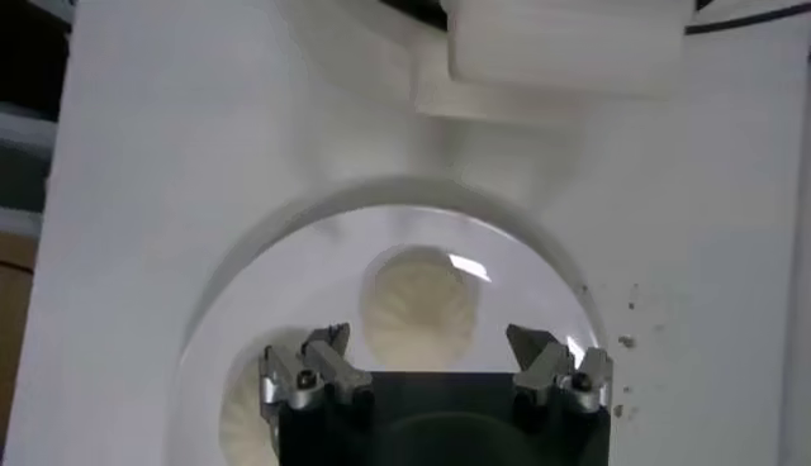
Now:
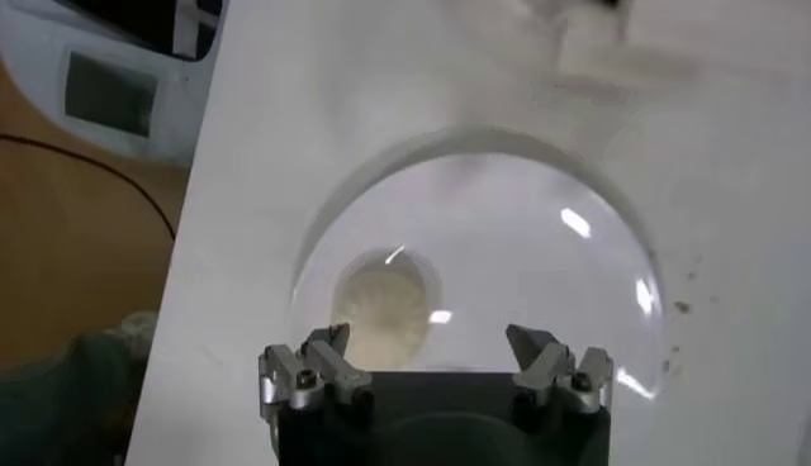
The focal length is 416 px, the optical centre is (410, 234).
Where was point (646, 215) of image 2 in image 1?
[572, 248]
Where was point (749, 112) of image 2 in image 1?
[659, 125]
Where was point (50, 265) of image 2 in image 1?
out of view
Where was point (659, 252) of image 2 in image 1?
[592, 286]
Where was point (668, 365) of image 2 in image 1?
[621, 409]
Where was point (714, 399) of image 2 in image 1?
[677, 439]
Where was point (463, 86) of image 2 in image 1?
[350, 133]
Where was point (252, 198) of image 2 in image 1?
[117, 289]
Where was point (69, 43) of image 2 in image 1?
out of view
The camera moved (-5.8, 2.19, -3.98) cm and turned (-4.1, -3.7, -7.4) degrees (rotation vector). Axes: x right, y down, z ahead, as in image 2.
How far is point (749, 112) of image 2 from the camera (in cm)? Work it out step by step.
Match in image 1: (659, 125)
Lens distortion: small
With the camera's turn undone = (659, 125) rotated by (4.1, 3.7, 7.4) degrees = (717, 124)
Disparity in x = 717 - 749 = -32 px
Pixels from centre = 717 - 410 = 307 px
Depth = (focal length * move right - pixels from centre * move ahead) / disparity = (416 * (-5.8) - 307 * (-3.98)) / (-32) = (-2412.8 - (-1221.86)) / (-32) = -1190.94 / (-32) = 37.2 cm
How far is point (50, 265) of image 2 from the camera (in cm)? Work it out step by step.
Match in image 1: out of view, so can't triangulate
Depth by eye ~ 105.2 cm
